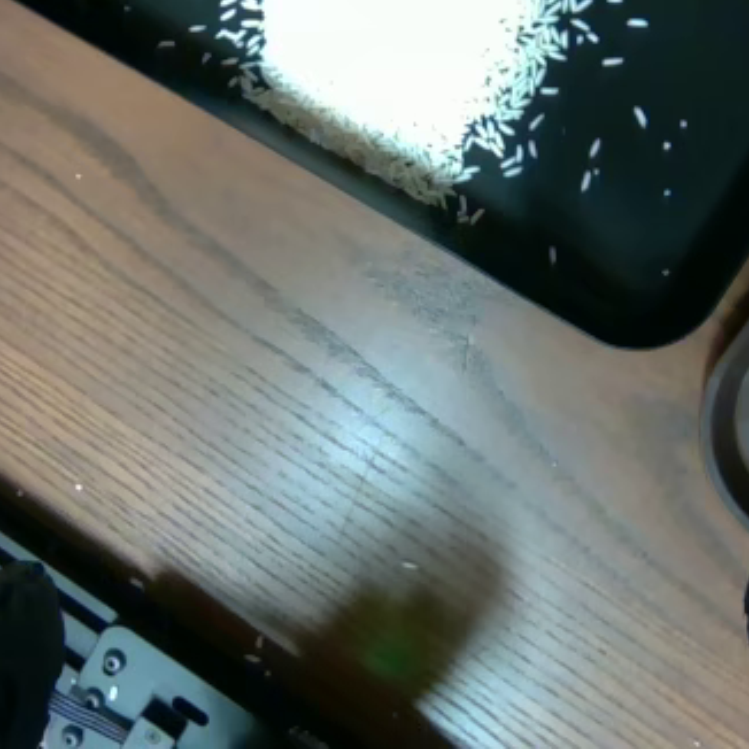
fingertips—the black tray at (667,246) distance?
Answer:
About 19.3 centimeters.
